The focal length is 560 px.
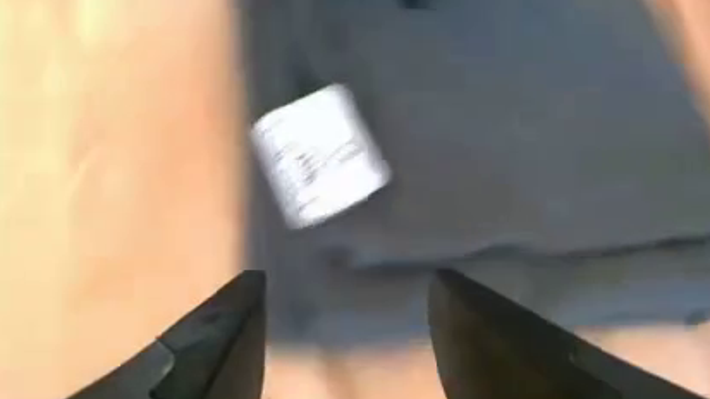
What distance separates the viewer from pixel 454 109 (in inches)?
11.20

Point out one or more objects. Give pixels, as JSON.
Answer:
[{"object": "white label", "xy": [320, 157]}]

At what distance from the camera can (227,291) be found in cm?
9.2

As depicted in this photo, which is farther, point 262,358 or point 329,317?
point 329,317

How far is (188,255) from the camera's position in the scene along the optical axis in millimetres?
216

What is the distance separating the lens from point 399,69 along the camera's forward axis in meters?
0.282

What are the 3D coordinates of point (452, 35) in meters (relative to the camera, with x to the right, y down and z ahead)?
(0.050, -0.086, 0.301)

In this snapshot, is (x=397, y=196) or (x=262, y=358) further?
(x=397, y=196)

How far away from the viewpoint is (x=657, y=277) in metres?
0.289

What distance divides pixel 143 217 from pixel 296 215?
0.063 m

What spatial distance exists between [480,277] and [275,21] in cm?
15.4

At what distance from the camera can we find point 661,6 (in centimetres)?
36.4

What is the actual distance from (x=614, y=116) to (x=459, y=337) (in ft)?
0.870

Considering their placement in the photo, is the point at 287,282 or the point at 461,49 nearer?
the point at 287,282

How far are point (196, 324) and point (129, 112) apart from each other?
6.97 inches

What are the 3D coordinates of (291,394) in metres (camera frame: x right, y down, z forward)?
(-0.025, 0.075, 0.211)

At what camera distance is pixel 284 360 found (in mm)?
215

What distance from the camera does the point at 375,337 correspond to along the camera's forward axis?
23.0cm
